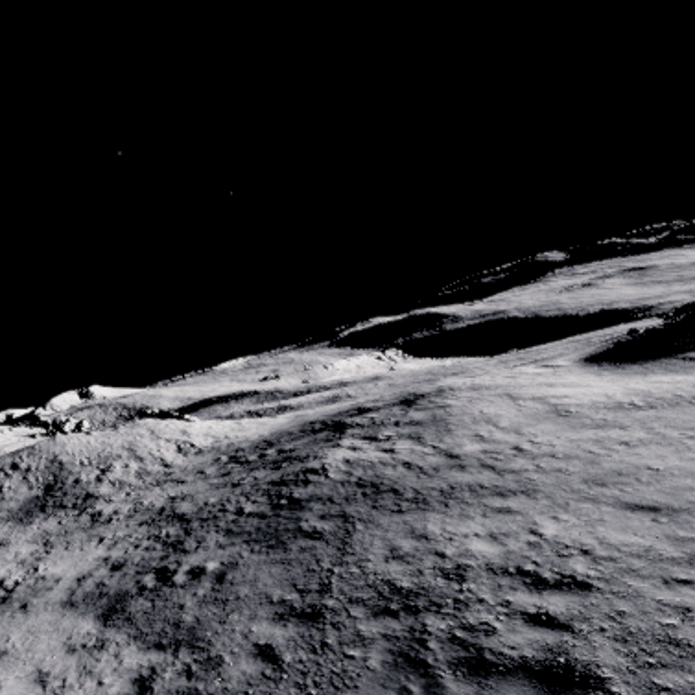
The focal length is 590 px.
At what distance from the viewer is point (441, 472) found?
1557 centimetres

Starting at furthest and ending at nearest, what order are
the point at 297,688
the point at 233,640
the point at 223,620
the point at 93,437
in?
the point at 93,437 → the point at 223,620 → the point at 233,640 → the point at 297,688

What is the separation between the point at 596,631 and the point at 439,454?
913 cm

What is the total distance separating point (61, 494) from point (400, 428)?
54.3 ft

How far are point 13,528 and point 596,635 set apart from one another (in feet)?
75.4

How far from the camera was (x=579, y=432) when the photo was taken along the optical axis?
17.1 meters

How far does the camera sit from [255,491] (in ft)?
59.4

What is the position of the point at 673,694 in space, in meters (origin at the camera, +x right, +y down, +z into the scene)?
(3.42, 3.71, 6.77)

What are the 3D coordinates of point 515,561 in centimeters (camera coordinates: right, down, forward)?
(274, 362, 1034)

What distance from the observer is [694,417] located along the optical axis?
16.9m

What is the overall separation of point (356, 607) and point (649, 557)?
458 centimetres

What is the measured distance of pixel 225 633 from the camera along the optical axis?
991cm

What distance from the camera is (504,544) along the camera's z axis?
11.0 metres

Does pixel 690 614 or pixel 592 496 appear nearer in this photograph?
pixel 690 614

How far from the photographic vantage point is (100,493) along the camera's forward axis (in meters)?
25.3

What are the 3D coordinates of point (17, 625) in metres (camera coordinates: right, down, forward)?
(-7.30, 6.17, 12.34)

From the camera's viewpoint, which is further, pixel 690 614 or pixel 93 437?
pixel 93 437

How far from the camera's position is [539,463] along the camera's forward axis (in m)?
14.9

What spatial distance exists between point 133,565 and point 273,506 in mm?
3897

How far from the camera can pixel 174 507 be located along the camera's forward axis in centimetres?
1979

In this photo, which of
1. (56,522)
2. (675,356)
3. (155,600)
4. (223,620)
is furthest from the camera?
(675,356)

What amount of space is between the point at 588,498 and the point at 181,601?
27.4 feet

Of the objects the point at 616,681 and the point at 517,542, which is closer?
the point at 616,681
